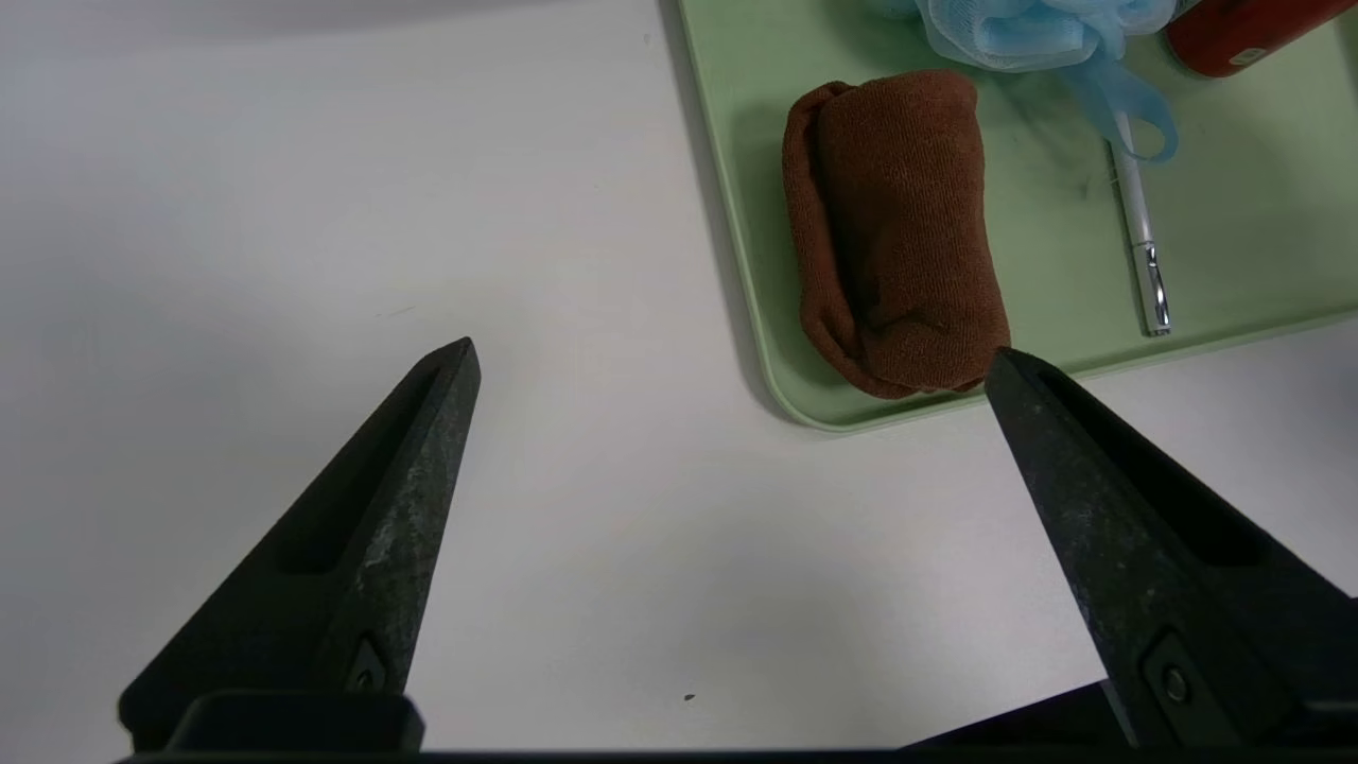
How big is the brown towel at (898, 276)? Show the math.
True span ≈ 12.2 cm
Endpoints: (873, 80), (913, 392)
Span in the image = √((913 - 873)² + (392 - 80)²) = 315 px
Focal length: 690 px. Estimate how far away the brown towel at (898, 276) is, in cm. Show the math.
Depth = focal length · true span / span in the image = 690 · 12.2 / 315 = 26.7 cm
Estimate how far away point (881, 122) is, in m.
0.26
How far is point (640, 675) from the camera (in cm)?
28.9
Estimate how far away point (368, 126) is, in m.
0.29
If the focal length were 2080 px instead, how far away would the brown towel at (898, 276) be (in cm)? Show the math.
Depth = focal length · true span / span in the image = 2080 · 12.2 / 315 = 80.6 cm
